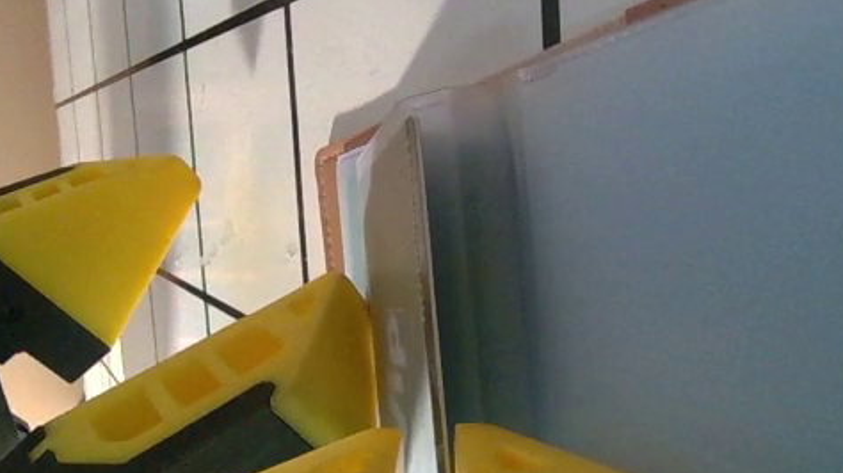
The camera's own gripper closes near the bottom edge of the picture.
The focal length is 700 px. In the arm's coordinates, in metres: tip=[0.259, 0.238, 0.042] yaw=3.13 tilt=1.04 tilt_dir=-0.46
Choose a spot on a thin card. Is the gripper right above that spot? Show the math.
Thin card: pixel (418, 283)
Spot straight below the gripper: (568, 419)
Offset right in the picture ≈ -0.015 m
Offset up in the picture ≈ 0.021 m
Picture right, in the arm's axes = (cos(yaw), sin(yaw)) = (cos(3.13), sin(3.13)) = (-1.000, 0.012)
Picture up, in the arm's axes = (-sin(yaw), cos(yaw)) = (-0.012, -1.000)
Move = offset right × picture right + offset up × picture up = -0.015 × (-1.000, 0.012) + 0.021 × (-0.012, -1.000) = (0.015, -0.021) m
Target = tip + move = (0.259, 0.238) + (0.015, -0.021) = (0.274, 0.217) m
Distance to move = √(0.015² + (-0.021)²) = 0.026 m
Lined up (within 0.02 m)? 0.026 ≥ 0.02, so no
